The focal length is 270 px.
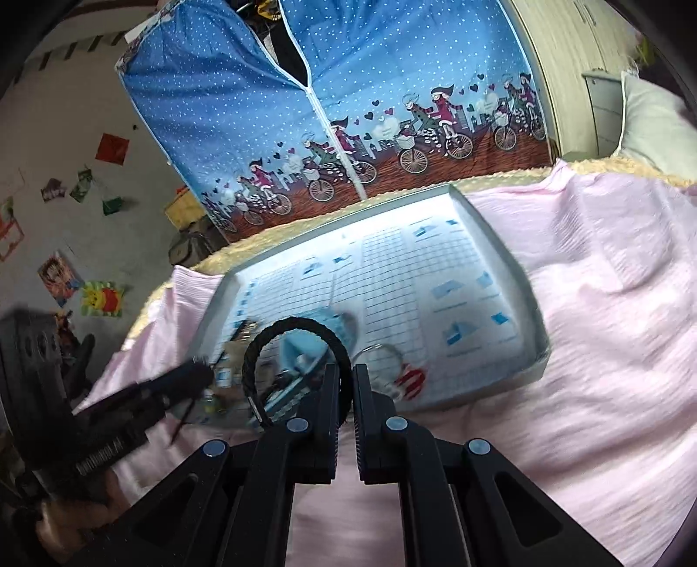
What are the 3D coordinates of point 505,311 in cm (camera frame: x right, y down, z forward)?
(12.4, 0.5, 18.0)

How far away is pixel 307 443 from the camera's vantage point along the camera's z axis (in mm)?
72

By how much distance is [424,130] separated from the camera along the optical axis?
70.1cm

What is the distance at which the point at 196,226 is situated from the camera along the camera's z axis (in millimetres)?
1243

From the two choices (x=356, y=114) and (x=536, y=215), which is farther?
(x=356, y=114)

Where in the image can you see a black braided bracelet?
(289, 338)

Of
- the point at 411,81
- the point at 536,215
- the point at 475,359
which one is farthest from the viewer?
the point at 411,81

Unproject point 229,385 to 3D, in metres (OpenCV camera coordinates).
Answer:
(-0.107, 0.076, 0.225)

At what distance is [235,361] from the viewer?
23.1cm

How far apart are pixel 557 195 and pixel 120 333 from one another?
7.716ft

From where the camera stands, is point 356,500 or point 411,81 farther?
point 411,81

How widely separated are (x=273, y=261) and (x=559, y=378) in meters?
0.36

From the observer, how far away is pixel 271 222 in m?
1.10

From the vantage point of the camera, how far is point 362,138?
2.511 feet

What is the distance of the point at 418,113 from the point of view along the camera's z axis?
0.66 m

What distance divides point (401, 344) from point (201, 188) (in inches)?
48.01

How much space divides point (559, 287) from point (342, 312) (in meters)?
0.19

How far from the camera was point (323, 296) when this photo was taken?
0.949 feet
